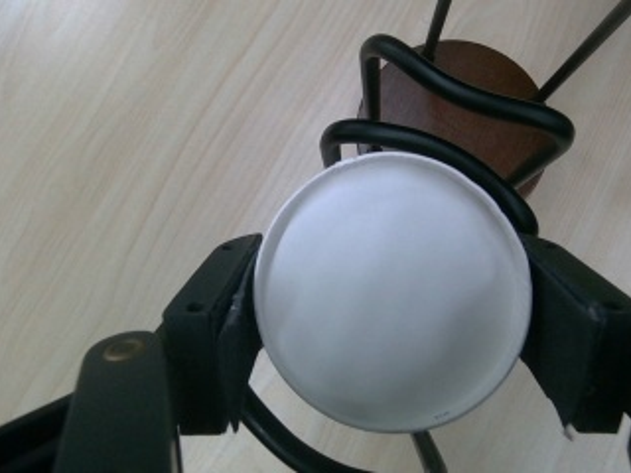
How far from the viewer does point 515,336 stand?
76mm

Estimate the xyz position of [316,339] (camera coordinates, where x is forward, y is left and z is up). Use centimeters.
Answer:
(8.0, 0.0, -1.9)

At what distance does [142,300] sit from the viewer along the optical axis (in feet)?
0.807

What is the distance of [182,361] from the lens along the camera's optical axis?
71 millimetres

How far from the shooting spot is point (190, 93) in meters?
0.261

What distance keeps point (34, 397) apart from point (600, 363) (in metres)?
0.276

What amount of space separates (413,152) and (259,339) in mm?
54

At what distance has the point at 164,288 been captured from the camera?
246 millimetres

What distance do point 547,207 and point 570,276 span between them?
0.584 feet

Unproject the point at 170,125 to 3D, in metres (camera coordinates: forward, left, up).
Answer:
(0.259, 0.085, 0.066)

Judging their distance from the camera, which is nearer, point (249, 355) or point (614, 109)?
point (249, 355)

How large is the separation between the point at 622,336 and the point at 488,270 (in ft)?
0.077

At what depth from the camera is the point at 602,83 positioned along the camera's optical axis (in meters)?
0.238

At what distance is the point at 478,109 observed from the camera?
0.114 m

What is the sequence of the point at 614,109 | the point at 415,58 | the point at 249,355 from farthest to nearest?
the point at 614,109 > the point at 415,58 > the point at 249,355

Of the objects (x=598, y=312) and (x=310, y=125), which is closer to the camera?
(x=598, y=312)

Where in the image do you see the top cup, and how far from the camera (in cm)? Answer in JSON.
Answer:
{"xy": [391, 290], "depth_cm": 8.0}

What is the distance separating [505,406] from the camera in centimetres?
21.9
